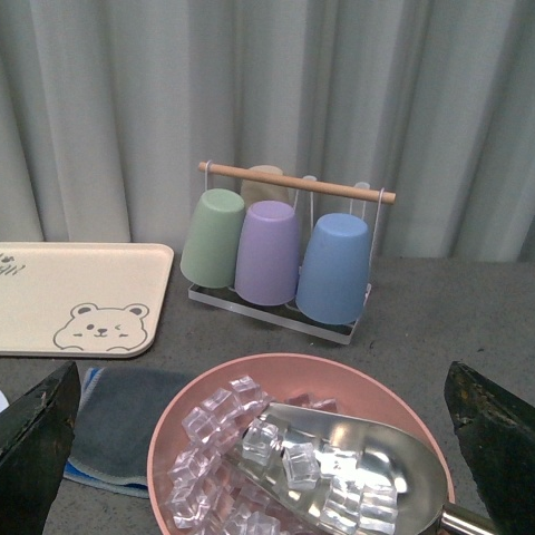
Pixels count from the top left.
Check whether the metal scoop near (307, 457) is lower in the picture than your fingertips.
yes
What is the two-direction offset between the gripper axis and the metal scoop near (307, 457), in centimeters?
5.3 centimeters right, then 19.2 centimeters down
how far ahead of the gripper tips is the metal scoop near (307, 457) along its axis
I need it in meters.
about 0.124 meters
